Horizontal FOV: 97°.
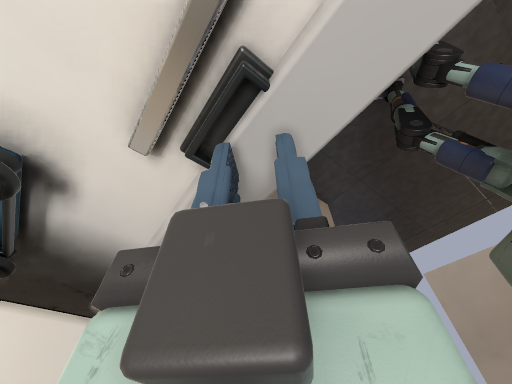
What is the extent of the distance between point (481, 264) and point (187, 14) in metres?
2.644

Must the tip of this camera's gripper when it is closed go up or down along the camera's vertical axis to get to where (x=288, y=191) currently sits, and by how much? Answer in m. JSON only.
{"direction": "down", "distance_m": 0.025}

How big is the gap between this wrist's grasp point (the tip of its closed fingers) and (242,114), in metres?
0.031

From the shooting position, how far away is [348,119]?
5.90 inches

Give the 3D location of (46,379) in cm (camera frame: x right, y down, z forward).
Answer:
(-12.9, 11.5, 13.9)

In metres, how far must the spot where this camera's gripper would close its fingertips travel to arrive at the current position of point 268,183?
0.037

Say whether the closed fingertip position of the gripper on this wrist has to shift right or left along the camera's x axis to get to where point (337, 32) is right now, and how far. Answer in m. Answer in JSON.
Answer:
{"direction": "right", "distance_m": 0.043}

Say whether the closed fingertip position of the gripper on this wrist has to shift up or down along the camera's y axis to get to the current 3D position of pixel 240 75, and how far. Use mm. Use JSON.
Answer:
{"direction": "up", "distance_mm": 44}

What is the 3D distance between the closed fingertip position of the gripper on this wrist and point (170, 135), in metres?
0.075

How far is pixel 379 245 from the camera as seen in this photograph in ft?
0.215

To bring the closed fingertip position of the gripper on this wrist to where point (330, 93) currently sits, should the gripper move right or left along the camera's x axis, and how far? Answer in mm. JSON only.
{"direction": "right", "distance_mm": 46}

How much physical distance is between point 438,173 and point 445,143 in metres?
0.929

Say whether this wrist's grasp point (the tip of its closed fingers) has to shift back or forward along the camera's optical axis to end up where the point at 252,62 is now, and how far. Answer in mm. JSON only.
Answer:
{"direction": "back", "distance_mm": 19}

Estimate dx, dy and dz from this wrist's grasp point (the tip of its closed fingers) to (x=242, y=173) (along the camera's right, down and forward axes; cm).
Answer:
(-1.1, 1.0, 2.4)

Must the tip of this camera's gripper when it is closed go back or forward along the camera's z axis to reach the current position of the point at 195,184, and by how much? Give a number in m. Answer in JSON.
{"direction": "forward", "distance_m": 0.036}

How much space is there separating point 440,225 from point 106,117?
2.119m

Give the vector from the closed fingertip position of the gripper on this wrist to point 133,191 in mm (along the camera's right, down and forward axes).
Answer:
(-119, 25, 64)

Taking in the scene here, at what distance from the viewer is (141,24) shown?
0.432ft

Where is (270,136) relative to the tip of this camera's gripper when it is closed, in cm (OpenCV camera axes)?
(1.0, -1.4, 0.2)

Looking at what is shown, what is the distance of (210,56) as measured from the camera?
14.3cm
